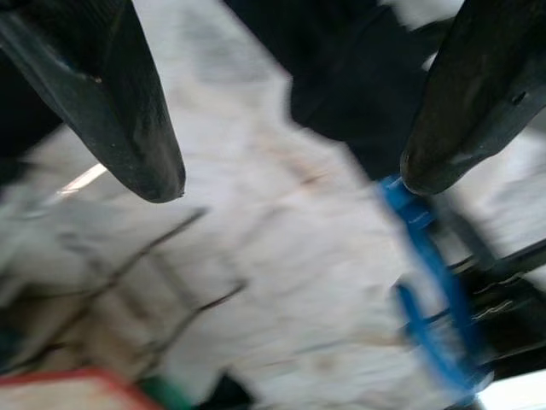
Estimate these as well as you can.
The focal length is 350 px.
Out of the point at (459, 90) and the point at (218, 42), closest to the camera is the point at (459, 90).
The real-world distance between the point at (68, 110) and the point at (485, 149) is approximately 82 millimetres.
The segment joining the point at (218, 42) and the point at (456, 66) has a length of 832 millimetres.
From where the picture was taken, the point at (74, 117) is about 62 millimetres away.
